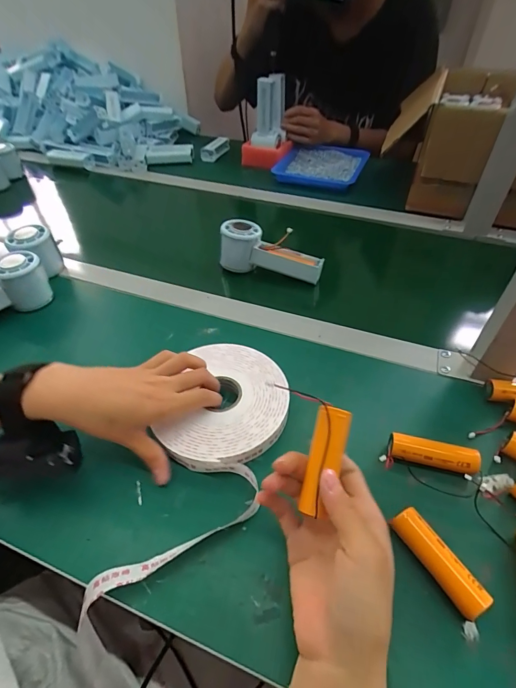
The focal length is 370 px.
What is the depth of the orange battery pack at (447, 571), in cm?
26.5
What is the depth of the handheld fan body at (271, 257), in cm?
52.8
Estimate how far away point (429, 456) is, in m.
0.31
